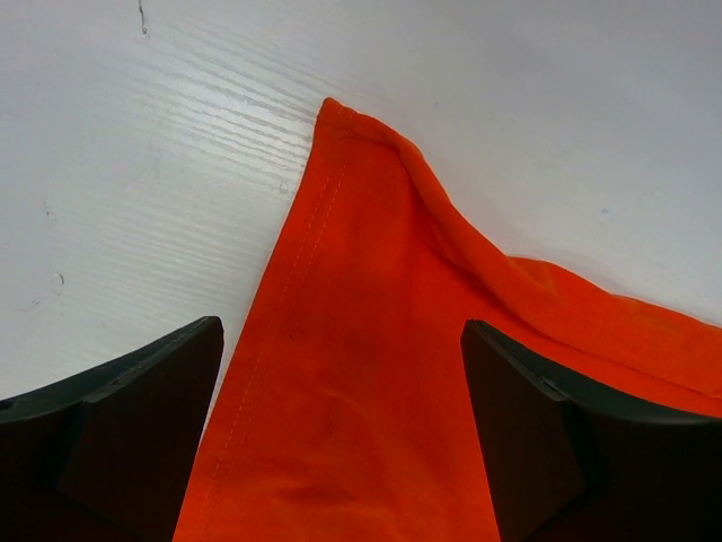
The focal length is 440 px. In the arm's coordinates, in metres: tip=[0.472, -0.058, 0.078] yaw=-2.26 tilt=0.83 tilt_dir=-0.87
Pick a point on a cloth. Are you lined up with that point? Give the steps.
Cloth: at (340, 437)
Where the gripper would land if it went straight down: (321, 306)
Offset right in the image: about 0.009 m
Offset up in the image: about -0.063 m
Image right, in the arm's axes = (cos(yaw), sin(yaw)) = (cos(-2.26), sin(-2.26)) = (-0.636, -0.772)
Image up, in the arm's axes = (-sin(yaw), cos(yaw)) = (0.772, -0.636)
Move = offset right * image right + offset up * image up = 0.009 * (-0.636, -0.772) + (-0.063) * (0.772, -0.636) = (-0.054, 0.033) m
New position = tip + move = (0.472, -0.058) + (-0.054, 0.033) = (0.418, -0.025) m
Length of the move = sqrt((-0.054)^2 + 0.033^2) = 0.063 m
Lined up (within 0.02 m)? 0.063 >= 0.02, so no
